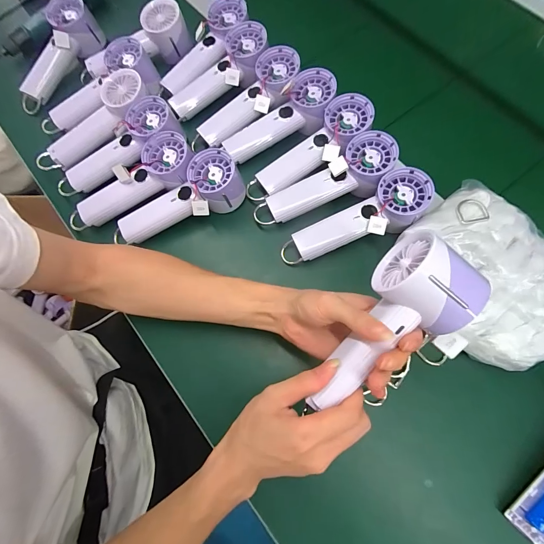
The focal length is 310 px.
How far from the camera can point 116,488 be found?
1.284ft

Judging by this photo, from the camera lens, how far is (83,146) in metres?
0.448

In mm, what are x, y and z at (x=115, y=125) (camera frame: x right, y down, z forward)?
(-220, -205, 436)

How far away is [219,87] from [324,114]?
16.8 cm

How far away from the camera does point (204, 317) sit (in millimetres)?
349

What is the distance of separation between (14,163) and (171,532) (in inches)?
35.49

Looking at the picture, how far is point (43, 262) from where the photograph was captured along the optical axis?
0.306 meters

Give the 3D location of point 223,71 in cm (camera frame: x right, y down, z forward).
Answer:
(-7.2, -29.4, 46.2)

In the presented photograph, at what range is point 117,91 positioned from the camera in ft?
1.411

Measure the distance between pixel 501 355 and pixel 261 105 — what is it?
42.4 centimetres

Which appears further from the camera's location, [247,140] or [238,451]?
[247,140]

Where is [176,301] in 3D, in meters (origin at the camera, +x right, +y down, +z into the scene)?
(-0.106, 0.033, 0.341)

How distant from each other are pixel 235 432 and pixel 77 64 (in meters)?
0.617

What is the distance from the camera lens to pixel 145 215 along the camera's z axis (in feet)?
1.340

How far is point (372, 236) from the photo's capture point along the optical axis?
40.5cm

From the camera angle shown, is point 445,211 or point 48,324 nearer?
point 48,324

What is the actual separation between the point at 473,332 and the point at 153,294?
0.348m

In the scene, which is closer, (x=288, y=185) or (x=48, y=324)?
(x=48, y=324)

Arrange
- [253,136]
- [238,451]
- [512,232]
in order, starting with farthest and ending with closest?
[253,136], [512,232], [238,451]

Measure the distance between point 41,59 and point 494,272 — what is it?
69.8cm

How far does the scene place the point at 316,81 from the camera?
43.6 cm

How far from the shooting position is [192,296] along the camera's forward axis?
34.0 cm

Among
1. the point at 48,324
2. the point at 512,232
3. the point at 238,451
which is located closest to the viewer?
the point at 238,451
